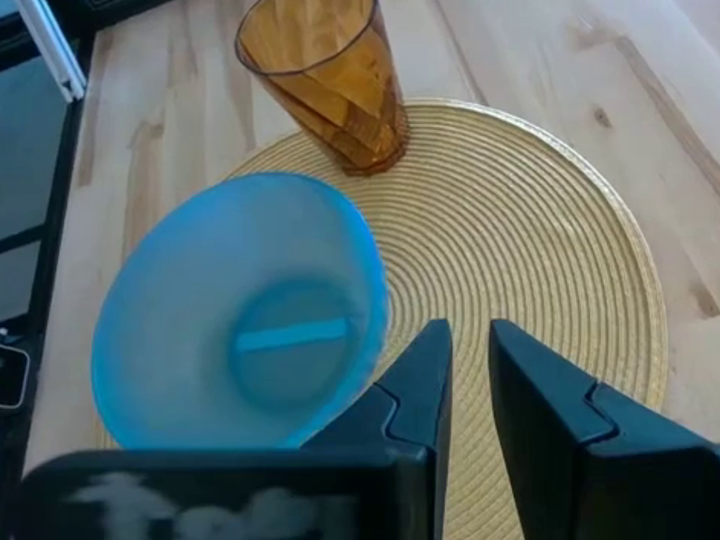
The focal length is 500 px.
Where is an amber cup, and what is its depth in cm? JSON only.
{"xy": [314, 45], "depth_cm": 33.2}
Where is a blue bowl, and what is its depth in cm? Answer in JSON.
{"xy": [242, 328], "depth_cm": 33.2}
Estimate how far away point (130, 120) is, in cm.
47.6
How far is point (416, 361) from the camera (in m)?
0.083
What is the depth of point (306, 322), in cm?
32.4
